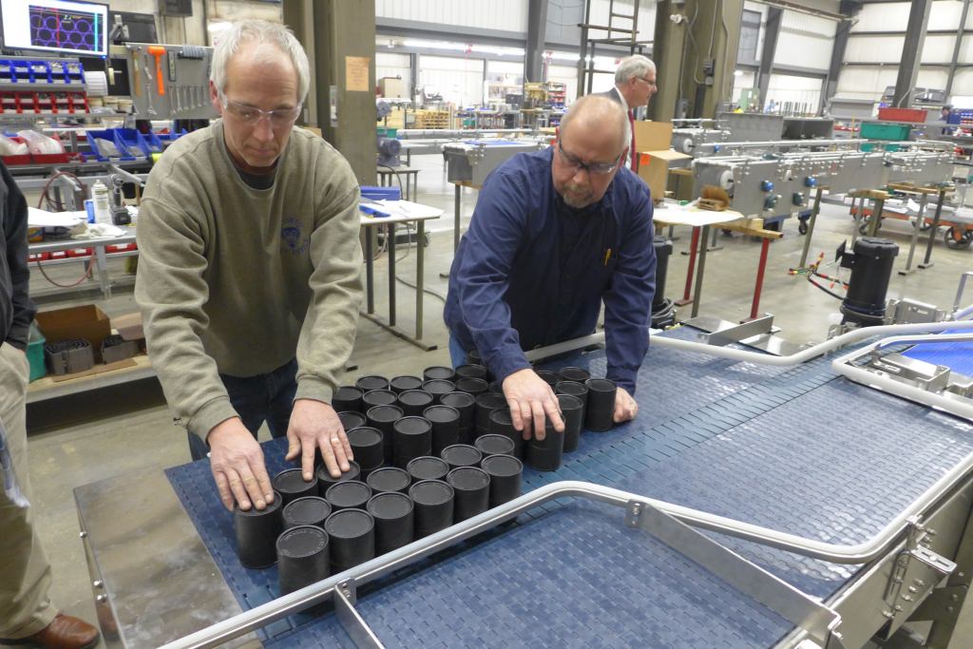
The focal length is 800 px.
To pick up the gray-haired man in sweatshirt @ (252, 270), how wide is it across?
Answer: 0.43 meters
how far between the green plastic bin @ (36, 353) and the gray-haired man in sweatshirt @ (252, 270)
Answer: 1.60 meters
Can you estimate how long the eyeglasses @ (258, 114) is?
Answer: 0.14 meters
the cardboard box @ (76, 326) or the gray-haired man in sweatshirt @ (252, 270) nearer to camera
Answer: the gray-haired man in sweatshirt
